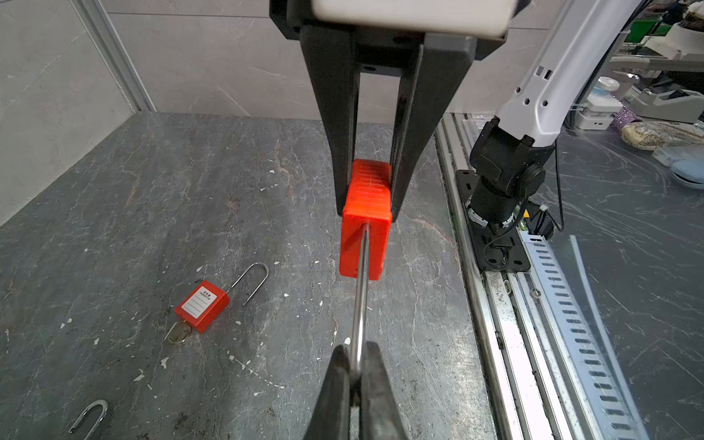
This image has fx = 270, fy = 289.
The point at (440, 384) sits 0.299 m from the camera.
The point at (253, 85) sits 0.662 m from the camera.
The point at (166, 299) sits 0.361 m from the camera.
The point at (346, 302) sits 0.357 m from the camera.
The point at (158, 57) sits 0.629 m from the camera.
